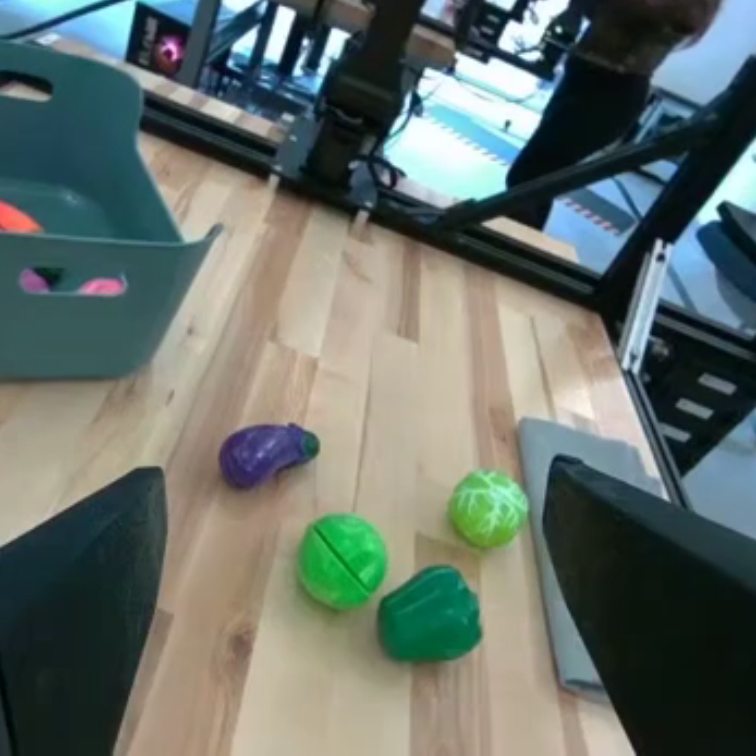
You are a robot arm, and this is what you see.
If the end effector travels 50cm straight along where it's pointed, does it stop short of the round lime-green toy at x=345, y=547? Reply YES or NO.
NO.
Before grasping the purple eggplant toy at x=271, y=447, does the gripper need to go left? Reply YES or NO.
YES.
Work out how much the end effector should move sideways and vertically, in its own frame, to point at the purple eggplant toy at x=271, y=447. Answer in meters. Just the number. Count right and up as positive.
[-0.020, -0.137]
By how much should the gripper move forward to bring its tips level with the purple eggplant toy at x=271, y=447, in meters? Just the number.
0.296
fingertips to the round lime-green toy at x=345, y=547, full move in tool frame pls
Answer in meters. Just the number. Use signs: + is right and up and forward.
[0.021, -0.161, 0.225]
